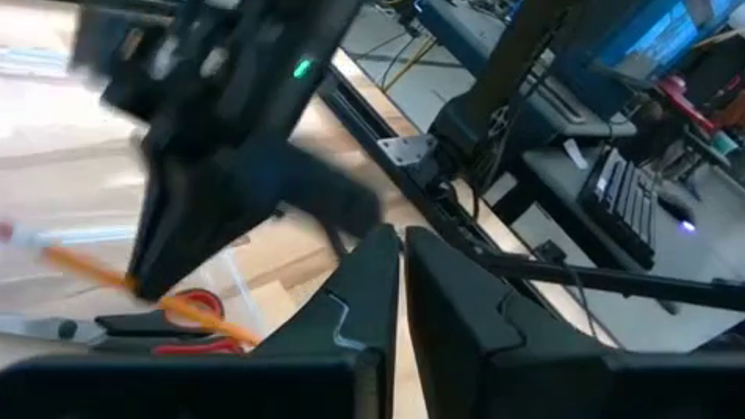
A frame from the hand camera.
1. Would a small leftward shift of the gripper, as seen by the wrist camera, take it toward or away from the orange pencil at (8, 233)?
Toward.
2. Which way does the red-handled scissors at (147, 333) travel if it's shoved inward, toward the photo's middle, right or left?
Right.
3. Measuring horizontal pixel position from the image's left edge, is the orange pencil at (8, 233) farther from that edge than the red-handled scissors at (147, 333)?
No.
